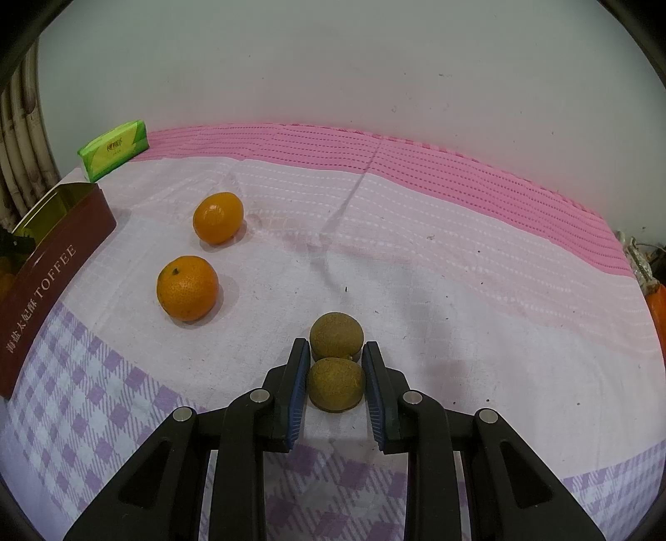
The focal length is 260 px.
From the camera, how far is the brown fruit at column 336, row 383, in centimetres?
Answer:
9.7
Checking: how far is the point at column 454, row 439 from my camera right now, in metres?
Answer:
0.062
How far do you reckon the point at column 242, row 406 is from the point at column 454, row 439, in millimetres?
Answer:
68
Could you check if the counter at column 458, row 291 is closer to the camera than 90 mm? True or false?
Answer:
False
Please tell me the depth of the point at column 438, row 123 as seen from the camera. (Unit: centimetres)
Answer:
30.2
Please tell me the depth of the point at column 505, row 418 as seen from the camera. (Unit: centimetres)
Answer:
10.2
